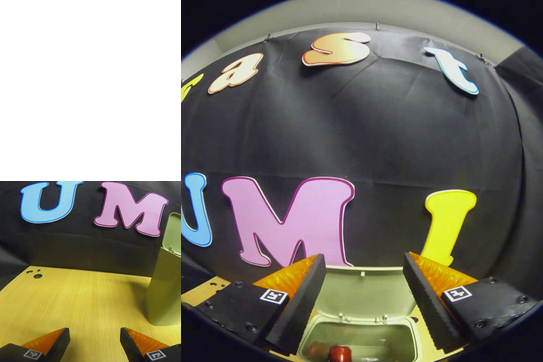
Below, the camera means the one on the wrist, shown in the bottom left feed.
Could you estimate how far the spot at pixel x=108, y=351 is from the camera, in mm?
220 mm
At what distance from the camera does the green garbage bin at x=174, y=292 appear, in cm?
22.7 cm
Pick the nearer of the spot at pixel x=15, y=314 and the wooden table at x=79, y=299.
the spot at pixel x=15, y=314
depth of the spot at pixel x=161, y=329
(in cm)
28.3 cm
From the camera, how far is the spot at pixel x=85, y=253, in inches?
23.4 in
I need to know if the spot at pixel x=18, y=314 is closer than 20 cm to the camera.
no
